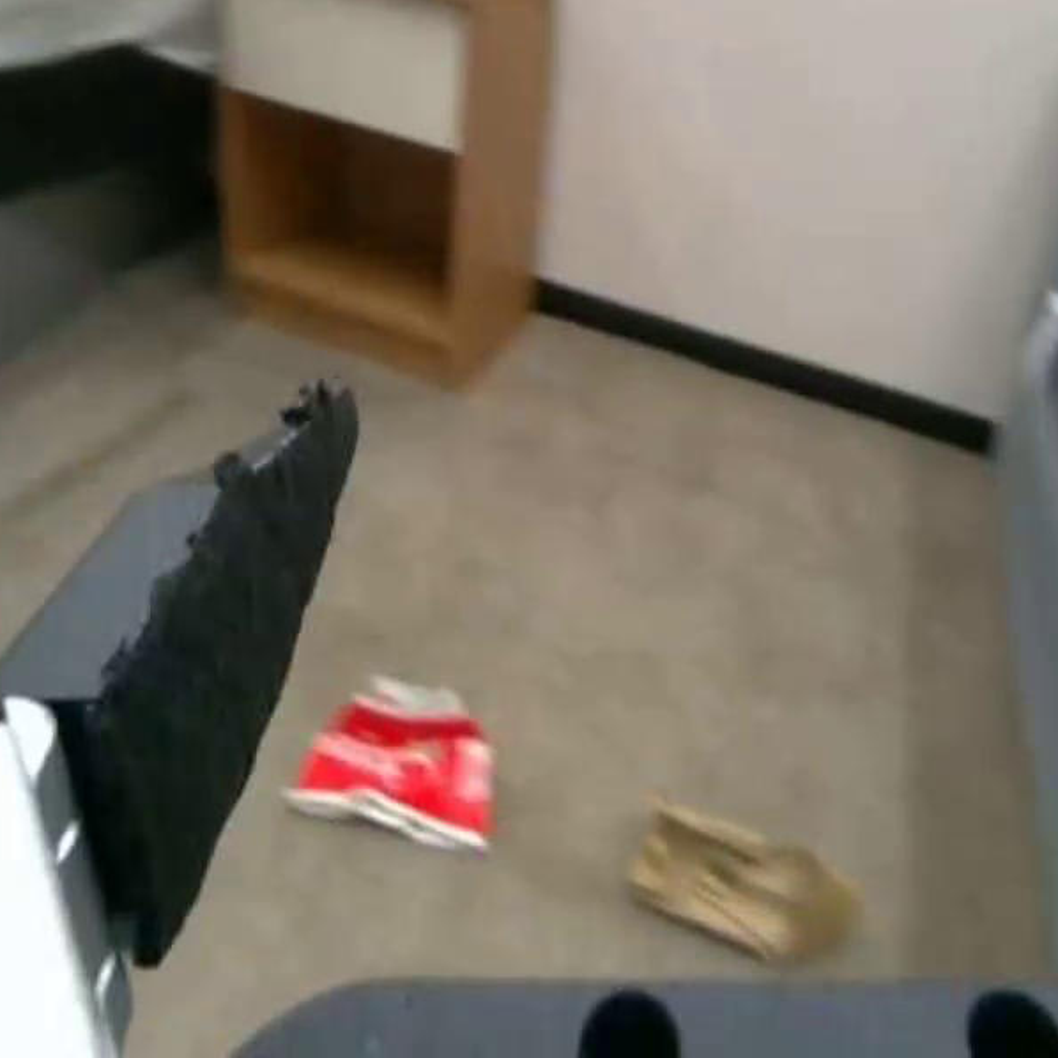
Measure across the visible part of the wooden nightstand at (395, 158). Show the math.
True span ≈ 48.5 cm
Opposite edges: (221, 149), (539, 167)
Span in pixels = √((539 - 221)² + (167 - 149)²) = 319 px
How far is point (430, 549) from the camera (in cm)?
101.8
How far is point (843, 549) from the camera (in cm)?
116.8
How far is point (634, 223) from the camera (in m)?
1.50
